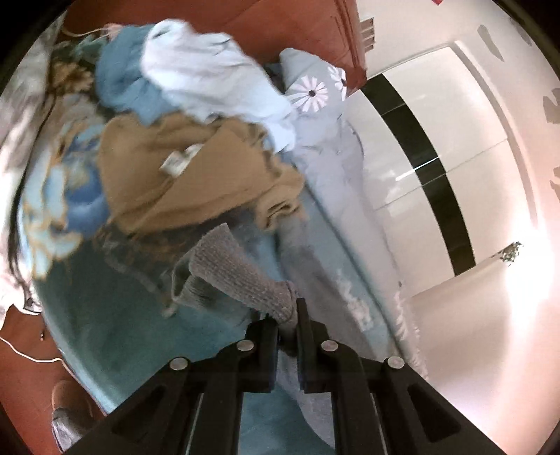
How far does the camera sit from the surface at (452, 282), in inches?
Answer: Approximately 118.5 in.
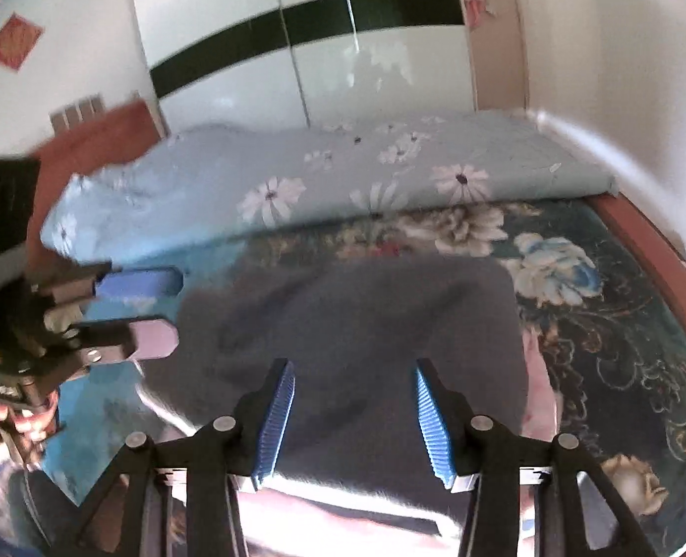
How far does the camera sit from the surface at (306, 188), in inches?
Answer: Approximately 29.0 in.
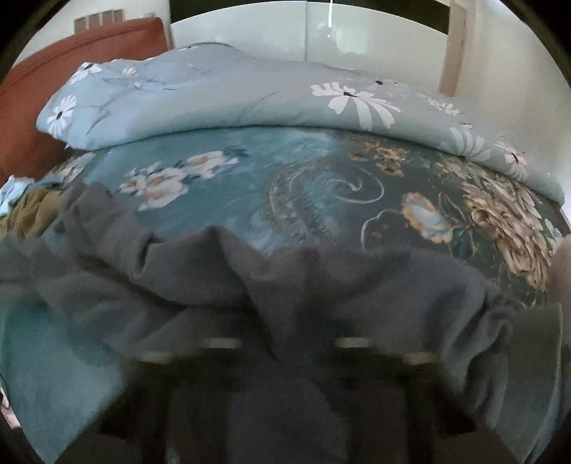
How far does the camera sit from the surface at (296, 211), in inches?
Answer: Approximately 9.2 in.
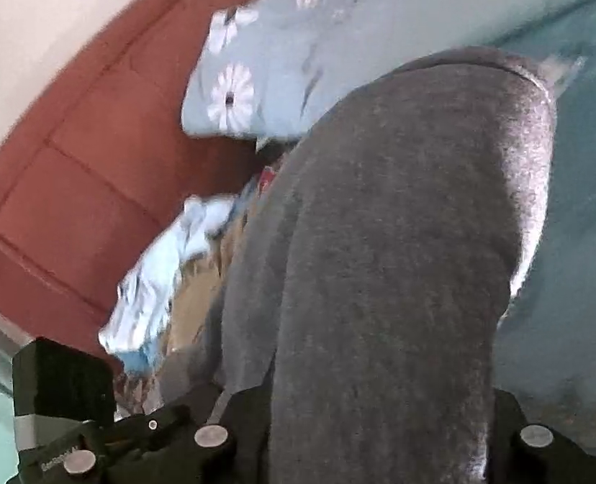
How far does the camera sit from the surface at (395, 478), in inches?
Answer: Approximately 2.9 in.
